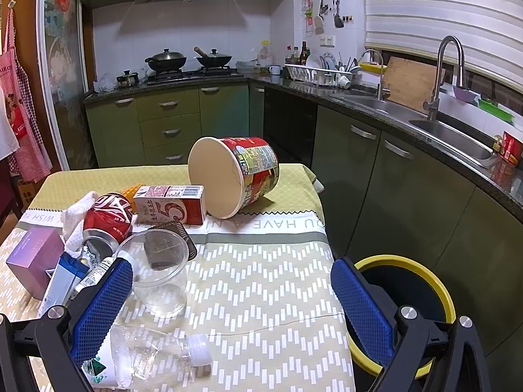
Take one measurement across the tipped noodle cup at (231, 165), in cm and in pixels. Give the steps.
Real span ≈ 11.5 cm
Edges: (216, 137), (252, 203)
Apparent span = √((252 - 216)² + (203 - 137)²) = 75 px
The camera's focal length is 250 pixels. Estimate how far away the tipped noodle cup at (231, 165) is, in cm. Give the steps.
Distance = focal length · real span / apparent span = 250 · 11.5 / 75 = 38.3 cm
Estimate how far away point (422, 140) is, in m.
0.56
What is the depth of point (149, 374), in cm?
18.8
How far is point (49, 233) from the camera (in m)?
0.26
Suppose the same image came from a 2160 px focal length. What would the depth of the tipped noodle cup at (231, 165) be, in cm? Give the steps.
Distance = focal length · real span / apparent span = 2160 · 11.5 / 75 = 331.2 cm
